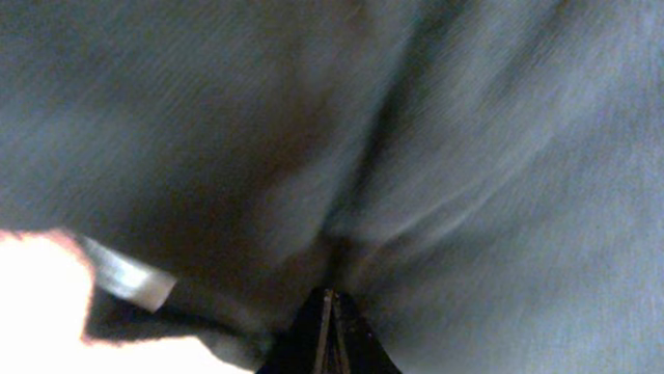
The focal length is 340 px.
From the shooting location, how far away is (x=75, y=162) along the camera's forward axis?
0.440 ft

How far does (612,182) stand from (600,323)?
0.059m

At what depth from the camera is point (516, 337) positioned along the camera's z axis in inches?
5.55

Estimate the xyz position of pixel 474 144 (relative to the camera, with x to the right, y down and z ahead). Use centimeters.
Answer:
(5.4, -1.6, 12.8)

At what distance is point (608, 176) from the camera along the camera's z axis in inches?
5.17

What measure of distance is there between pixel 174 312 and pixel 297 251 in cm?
6.5

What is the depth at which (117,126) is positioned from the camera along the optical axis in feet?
0.435

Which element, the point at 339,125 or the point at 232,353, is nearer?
the point at 339,125

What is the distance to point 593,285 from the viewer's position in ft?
0.454

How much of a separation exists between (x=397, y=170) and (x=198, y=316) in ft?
0.358

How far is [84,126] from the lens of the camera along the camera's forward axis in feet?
0.433

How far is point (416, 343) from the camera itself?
142 mm

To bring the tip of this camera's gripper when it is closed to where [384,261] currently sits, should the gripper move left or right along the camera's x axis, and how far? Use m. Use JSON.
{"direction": "right", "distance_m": 0.022}

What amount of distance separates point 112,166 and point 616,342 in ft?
0.719

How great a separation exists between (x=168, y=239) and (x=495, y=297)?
138 millimetres

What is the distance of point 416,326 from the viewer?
5.59 inches

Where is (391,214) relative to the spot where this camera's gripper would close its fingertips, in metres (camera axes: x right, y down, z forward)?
(0.024, -0.023, 0.037)

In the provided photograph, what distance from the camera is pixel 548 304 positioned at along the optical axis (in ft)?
0.460

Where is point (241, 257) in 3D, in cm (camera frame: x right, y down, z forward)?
(-3.9, 2.9, 14.2)

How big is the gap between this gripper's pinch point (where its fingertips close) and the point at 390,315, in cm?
5.7

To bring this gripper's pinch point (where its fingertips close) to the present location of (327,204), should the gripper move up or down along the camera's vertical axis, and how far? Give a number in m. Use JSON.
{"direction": "up", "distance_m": 0.027}

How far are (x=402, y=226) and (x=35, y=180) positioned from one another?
0.486 ft

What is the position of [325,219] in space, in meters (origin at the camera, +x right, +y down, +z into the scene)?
(-0.003, 0.013, 0.136)
